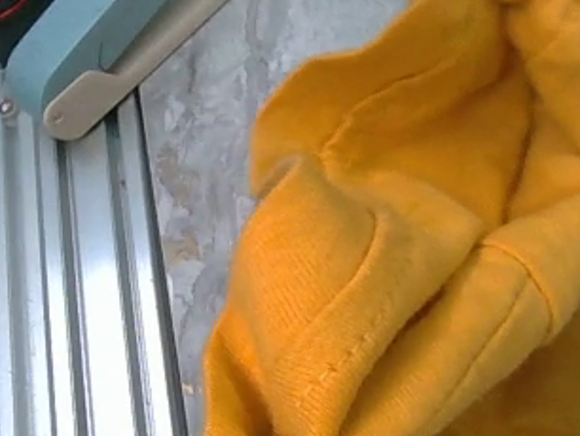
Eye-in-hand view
distance camera the surface at (325, 370) -> approx. 84 mm
distance camera the surface at (6, 332) -> approx. 377 mm
distance camera the surface at (412, 31) -> approx. 131 mm
distance camera the surface at (345, 311) -> approx. 87 mm
distance camera the surface at (525, 325) -> approx. 108 mm
distance camera the surface at (317, 65) -> approx. 133 mm
For this image, determine the depth of the surface at (0, 190). -> approx. 415 mm
